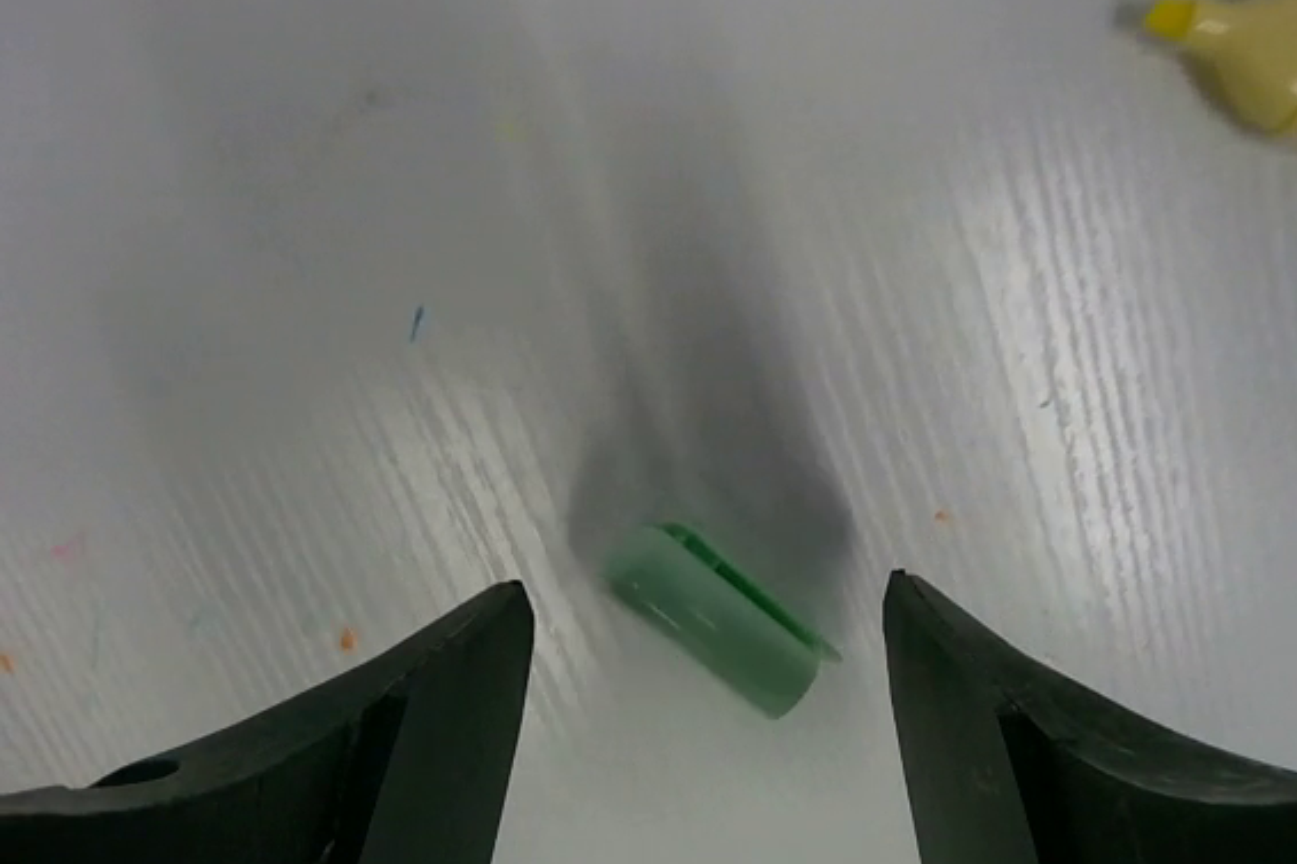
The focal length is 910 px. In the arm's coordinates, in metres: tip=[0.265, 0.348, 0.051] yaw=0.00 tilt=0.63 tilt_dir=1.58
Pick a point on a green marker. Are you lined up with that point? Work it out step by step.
Green marker: at (665, 569)
Spot straight below the gripper: (707, 584)
Offset right in the image ≈ -0.007 m
Offset up in the image ≈ 0.003 m
Image right, in the arm's axes = (cos(yaw), sin(yaw)) = (cos(0.00), sin(0.00)) = (1.000, 0.000)
Image up, in the arm's axes = (-sin(yaw), cos(yaw)) = (0.000, 1.000)
Move = offset right × image right + offset up × image up = -0.007 × (1.000, 0.000) + 0.003 × (0.000, 1.000) = (-0.007, 0.003) m
Goal = tip + move = (0.265, 0.348) + (-0.007, 0.003) = (0.258, 0.351) m
Length of the move = √((-0.007)² + 0.003²) = 0.008 m
Lined up (within 0.02 m)? 0.008 < 0.02, so yes
